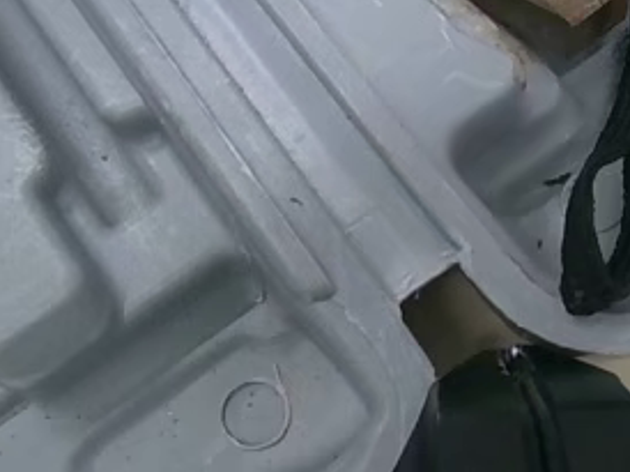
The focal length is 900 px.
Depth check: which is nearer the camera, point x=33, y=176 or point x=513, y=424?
Point x=513, y=424 is nearer the lens.
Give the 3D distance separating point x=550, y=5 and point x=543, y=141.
I'd say 15 millimetres.
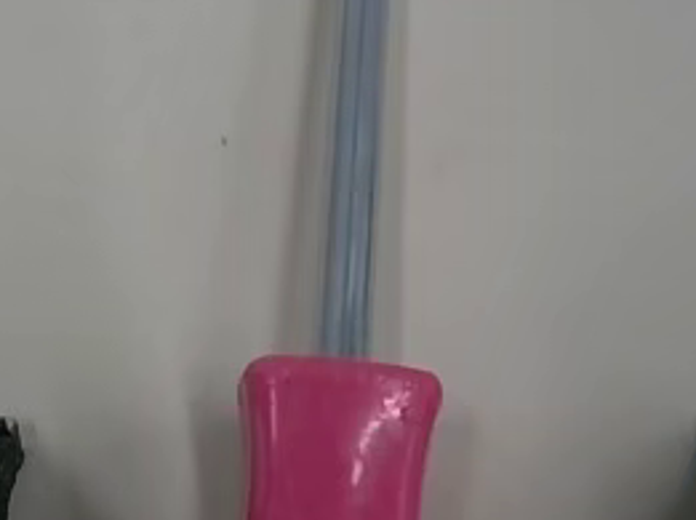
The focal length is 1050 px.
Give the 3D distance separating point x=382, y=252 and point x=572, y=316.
I'd say 21 millimetres.
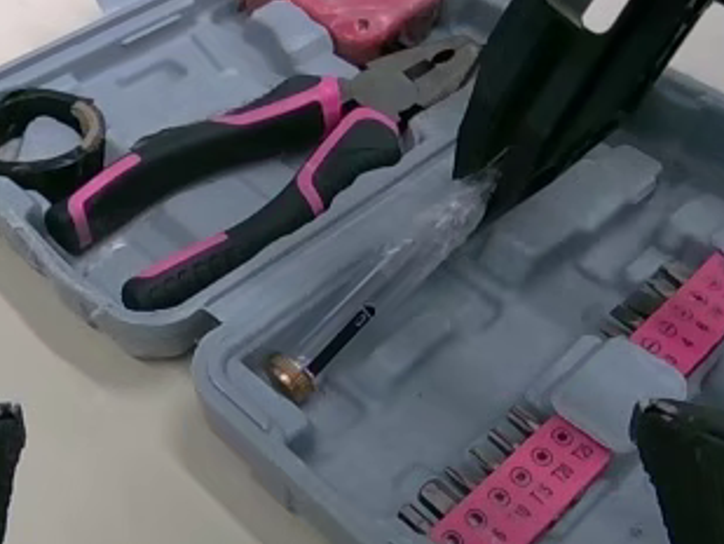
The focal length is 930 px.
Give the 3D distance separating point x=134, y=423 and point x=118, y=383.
I'd say 14 millimetres.
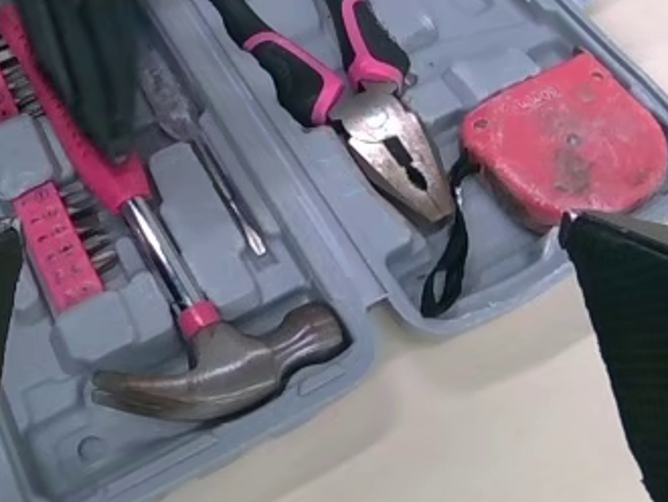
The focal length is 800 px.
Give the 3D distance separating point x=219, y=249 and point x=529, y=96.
I'd say 117 millimetres.
